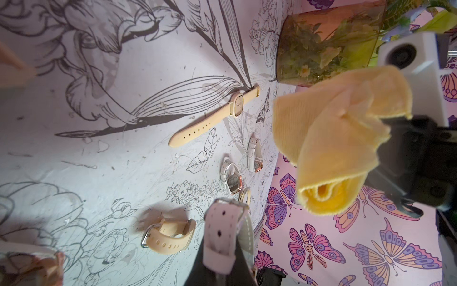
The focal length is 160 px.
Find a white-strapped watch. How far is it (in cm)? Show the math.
Position in the image: (254, 149)
Opposite edges: (253, 135), (255, 172)
Size in pixels = sqrt((255 - 253)^2 + (172 - 135)^2) = 37 px
True size: about 8.1 cm
Distance = focal length * true size / size in pixels = 160 * 8.1 / 37 = 35.0 cm
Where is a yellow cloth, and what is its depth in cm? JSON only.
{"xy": [330, 132], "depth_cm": 11.5}
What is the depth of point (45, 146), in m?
0.084
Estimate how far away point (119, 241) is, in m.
0.135
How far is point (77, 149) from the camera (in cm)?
9.6
